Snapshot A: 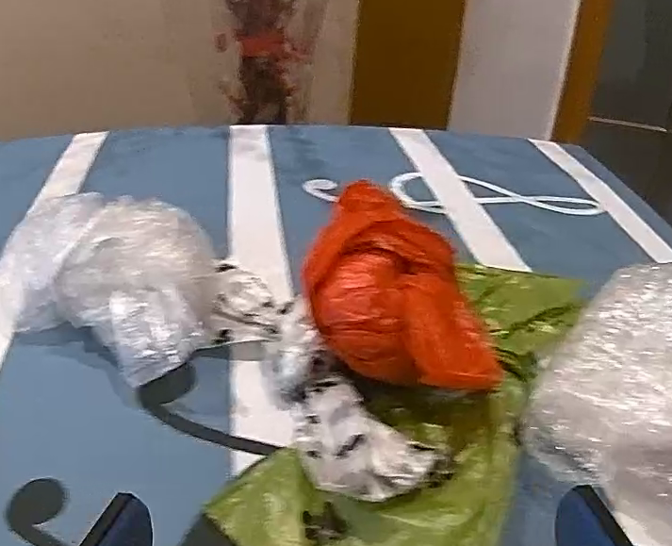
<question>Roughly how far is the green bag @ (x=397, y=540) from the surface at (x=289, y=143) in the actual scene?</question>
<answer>34 centimetres.</answer>
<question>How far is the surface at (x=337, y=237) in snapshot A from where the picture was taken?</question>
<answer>21 centimetres.</answer>
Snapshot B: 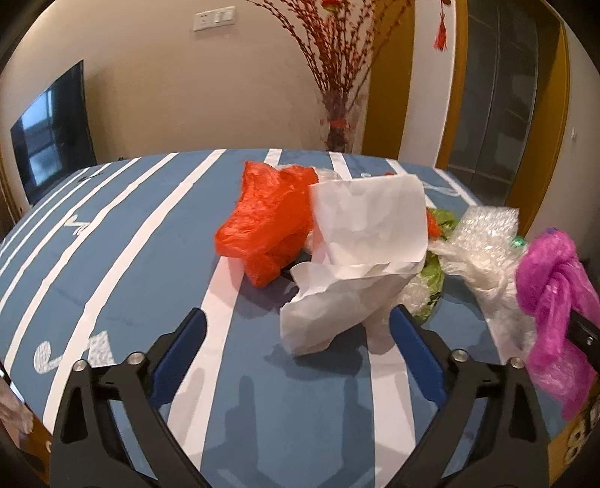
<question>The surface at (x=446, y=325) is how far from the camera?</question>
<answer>16 centimetres.</answer>
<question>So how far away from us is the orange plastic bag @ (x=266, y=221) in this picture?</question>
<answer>14 centimetres.</answer>
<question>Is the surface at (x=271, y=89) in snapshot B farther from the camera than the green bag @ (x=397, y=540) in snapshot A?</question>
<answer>Yes.</answer>
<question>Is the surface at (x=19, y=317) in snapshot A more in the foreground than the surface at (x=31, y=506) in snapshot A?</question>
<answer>No.</answer>
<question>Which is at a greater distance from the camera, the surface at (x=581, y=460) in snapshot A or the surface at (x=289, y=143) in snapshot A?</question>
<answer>The surface at (x=289, y=143) in snapshot A.</answer>
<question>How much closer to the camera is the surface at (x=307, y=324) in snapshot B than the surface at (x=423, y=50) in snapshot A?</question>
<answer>72 centimetres.</answer>
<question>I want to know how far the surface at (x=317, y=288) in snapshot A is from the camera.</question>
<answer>20 centimetres.</answer>
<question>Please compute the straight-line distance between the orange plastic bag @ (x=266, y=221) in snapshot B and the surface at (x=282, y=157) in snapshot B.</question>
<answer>34 centimetres.</answer>
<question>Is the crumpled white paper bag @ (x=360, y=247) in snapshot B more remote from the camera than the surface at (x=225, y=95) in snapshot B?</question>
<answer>No.</answer>
